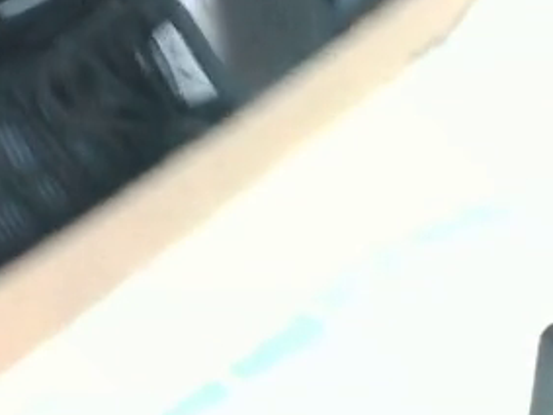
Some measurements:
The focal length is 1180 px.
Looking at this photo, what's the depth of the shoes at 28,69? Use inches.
16.3
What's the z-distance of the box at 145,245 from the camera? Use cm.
41.6
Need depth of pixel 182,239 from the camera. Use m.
0.447
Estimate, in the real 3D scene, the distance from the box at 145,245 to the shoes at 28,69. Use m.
0.076
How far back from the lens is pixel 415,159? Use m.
0.475
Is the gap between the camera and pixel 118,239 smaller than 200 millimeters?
no
